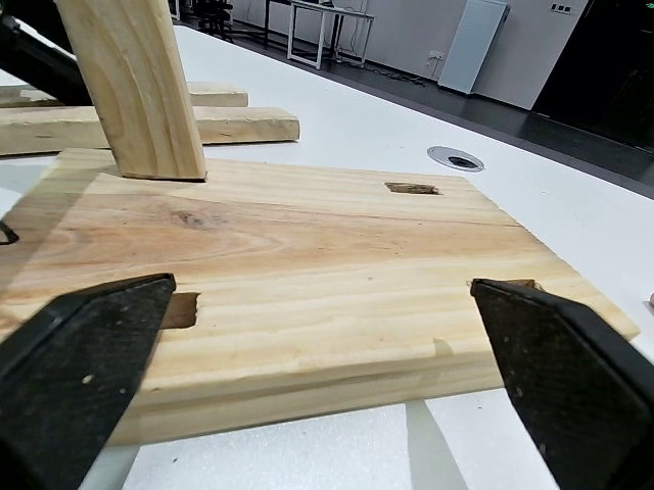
**which is nearer, the spot at pixel (69,178) or the spot at pixel (322,304)**
the spot at pixel (322,304)

**camera to the spot at pixel (507,217) distance pls**
7.4 in

**Straight-line distance, the spot at pixel (69,178) to the spot at pixel (507,217)?**
9.3 in

